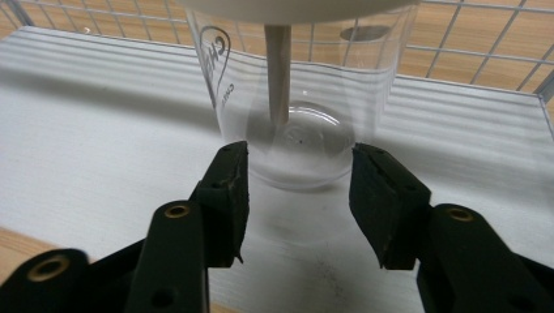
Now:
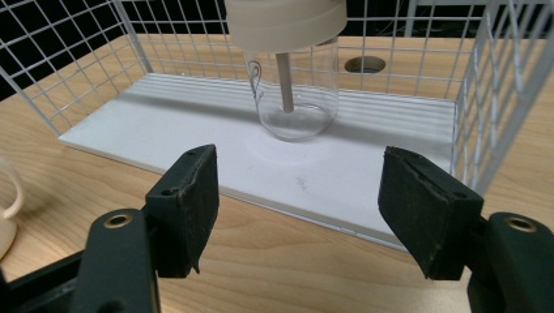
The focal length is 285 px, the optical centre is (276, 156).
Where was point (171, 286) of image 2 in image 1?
out of view
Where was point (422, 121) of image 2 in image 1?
[502, 133]
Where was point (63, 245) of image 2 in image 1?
out of view
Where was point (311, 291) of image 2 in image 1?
out of view
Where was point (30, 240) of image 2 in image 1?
out of view
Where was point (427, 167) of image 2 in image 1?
on the gripper
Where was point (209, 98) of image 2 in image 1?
[133, 78]
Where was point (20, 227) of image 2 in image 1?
out of view
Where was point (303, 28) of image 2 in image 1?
out of view
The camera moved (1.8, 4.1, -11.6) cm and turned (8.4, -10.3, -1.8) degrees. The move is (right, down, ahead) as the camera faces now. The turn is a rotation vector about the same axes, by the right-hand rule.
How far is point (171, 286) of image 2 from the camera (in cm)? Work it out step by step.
In image 1: out of view, so can't triangulate
Depth by eye ≈ 18.9 cm
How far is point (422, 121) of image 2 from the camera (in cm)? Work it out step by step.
In image 1: (502, 133)
Lens distortion: small
With the camera's turn undone = (502, 133) rotated by (-8.4, 10.3, 1.8) degrees = (601, 184)
Parallax in x = 601 − 422 = 179 px
Pixels from centre = 601 − 276 = 325 px
Depth = (focal length × move right − pixels from centre × move ahead) / parallax = (285 × 1.8 − 325 × (-11.6)) / 179 = (513 − (-3770)) / 179 = 4283 / 179 = 23.9 cm
